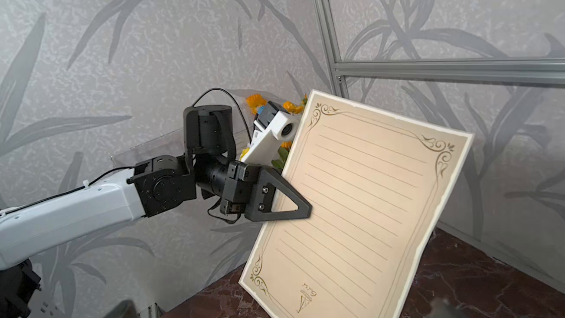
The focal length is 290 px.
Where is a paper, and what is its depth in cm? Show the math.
Location: (373, 166)
Opposite edges: (283, 221), (415, 271)
Span in pixels = sqrt((415 - 283)**2 + (271 - 221)**2) = 141 px
Physical span ~ 15.5 cm
Distance = focal length * physical span / span in pixels = 290 * 15.5 / 141 = 31.9 cm
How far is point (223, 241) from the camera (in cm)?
86.7
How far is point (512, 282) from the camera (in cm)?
56.8
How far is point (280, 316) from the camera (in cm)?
33.9
